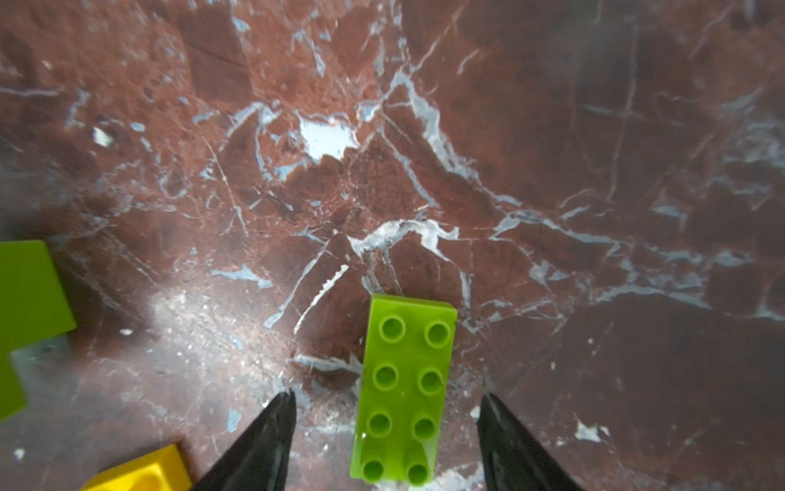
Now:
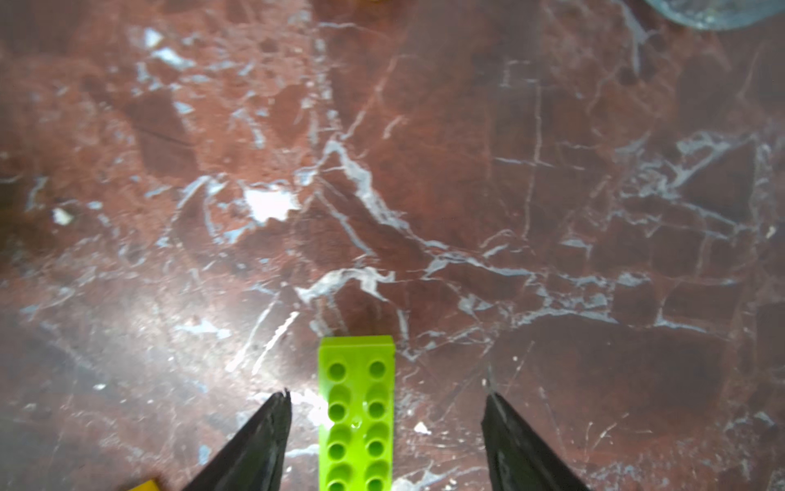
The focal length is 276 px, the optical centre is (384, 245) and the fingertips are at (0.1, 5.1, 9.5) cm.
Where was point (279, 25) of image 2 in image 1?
out of view
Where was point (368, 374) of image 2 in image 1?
[428, 337]
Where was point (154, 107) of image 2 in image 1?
[209, 23]
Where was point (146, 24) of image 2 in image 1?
out of view
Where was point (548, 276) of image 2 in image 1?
[633, 247]
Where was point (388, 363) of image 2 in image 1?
[450, 328]
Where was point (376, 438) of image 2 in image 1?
[427, 416]
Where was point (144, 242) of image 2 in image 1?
[186, 172]
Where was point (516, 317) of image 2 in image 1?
[595, 293]
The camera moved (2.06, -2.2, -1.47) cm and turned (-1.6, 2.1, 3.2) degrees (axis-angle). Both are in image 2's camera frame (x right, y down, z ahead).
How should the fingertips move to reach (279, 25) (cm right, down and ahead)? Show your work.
Same point in image 1: out of view, so can't triangulate
Depth by eye ≈ 11.0 cm
Right of the camera ≈ -4.2 cm
Down from the camera ≈ -8.2 cm
From the fingertips = (right, down, depth) - fingertips = (-4.2, -8.2, 11.0) - (0.1, 5.1, 9.5) = (-4.3, -13.3, 1.5) cm
Between the fingers? no
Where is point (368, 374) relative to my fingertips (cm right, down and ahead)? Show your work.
Same point in image 1: (428, 337)
Lens distortion: small
With the camera's turn undone = (428, 337) rotated by (1.6, -2.1, -3.2) degrees = (422, 326)
Parallax in x = 422 - 368 = 54 px
Pixels from centre = 422 - 384 = 38 px
Depth = (focal length × move right - pixels from centre × move ahead) / parallax = (276 × 2.06 - 38 × (-1.47)) / 54 = (568.56 - (-55.86)) / 54 = 624.42 / 54 = 11.6 cm
Right of the camera ≈ -0.7 cm
Down from the camera ≈ 5.0 cm
From the fingertips = (right, down, depth) - fingertips = (-0.7, 5.0, 11.6) - (0.1, 5.1, 9.5) = (-0.8, -0.1, 2.1) cm
Between the fingers? no
